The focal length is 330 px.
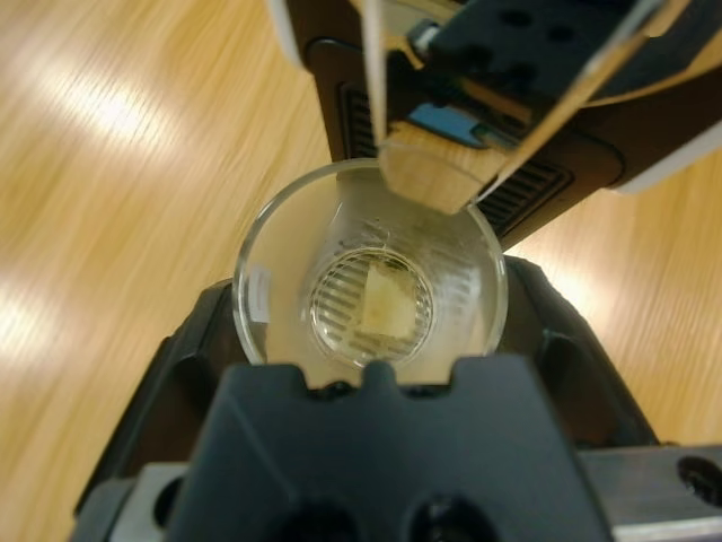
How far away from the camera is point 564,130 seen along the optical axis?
3.00 inches

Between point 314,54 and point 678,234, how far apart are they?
242 mm

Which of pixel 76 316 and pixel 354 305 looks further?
pixel 76 316

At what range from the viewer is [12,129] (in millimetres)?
209

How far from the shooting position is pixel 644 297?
0.201 meters

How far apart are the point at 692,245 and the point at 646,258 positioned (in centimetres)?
3.3

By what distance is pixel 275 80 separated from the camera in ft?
0.716

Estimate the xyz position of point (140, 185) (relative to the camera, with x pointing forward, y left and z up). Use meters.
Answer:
(0.205, 0.141, 0.066)

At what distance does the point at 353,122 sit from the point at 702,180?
248mm

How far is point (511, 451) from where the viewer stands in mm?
44

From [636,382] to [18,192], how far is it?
1.291 ft

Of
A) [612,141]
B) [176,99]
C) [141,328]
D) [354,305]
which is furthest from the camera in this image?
[176,99]

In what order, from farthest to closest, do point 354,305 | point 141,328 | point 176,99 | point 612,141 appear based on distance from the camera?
point 176,99 > point 141,328 > point 354,305 > point 612,141

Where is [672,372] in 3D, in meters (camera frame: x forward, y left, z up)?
(0.194, -0.179, -0.047)

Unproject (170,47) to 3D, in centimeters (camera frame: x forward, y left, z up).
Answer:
(22.0, 13.2, 16.4)

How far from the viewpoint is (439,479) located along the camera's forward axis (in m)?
0.042

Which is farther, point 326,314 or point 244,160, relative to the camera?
point 244,160

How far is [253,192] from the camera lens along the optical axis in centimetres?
20.6

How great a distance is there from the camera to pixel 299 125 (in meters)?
0.214

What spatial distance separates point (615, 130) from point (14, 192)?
30.7 centimetres

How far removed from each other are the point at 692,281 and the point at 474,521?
25.0 cm

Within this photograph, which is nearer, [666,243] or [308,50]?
[308,50]

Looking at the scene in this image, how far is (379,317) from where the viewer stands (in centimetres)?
16.5
